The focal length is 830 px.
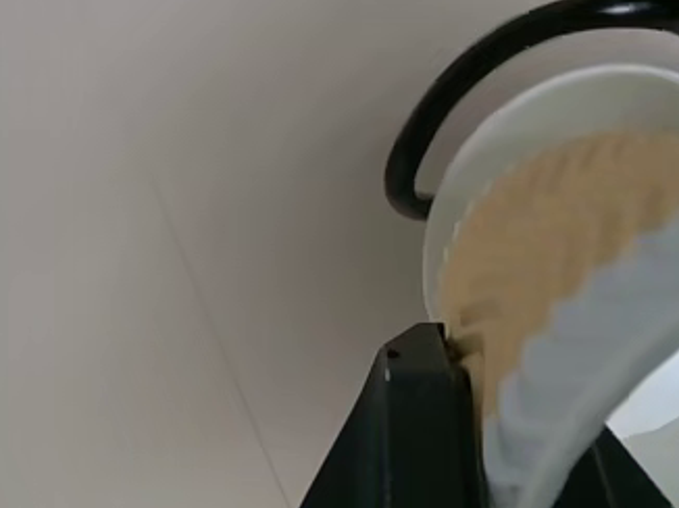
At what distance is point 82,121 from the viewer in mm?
418

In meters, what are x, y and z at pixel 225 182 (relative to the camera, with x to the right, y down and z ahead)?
(-0.050, -0.032, 0.369)

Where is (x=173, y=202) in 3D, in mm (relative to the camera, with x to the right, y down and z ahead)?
(-77, -24, 387)

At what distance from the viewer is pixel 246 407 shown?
0.366 metres

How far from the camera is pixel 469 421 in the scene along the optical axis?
0.071 m

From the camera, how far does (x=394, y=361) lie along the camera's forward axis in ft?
0.254

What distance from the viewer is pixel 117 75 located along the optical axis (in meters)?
0.405

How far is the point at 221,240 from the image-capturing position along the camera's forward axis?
37.2cm

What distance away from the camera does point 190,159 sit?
1.249ft

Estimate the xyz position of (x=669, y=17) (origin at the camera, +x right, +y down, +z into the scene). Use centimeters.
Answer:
(6.2, -4.4, 15.3)

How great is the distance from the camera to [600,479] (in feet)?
0.216

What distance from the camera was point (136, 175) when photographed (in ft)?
1.310
